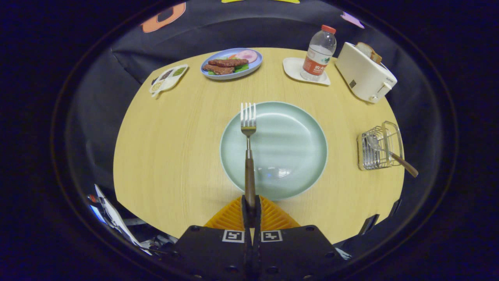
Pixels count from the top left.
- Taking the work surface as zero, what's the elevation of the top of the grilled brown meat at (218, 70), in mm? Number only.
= 37
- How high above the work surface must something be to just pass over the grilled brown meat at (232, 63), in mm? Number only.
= 46
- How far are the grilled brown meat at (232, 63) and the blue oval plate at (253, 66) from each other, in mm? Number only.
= 68
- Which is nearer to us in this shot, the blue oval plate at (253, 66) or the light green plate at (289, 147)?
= light green plate
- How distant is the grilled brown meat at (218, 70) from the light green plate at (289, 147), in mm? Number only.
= 316
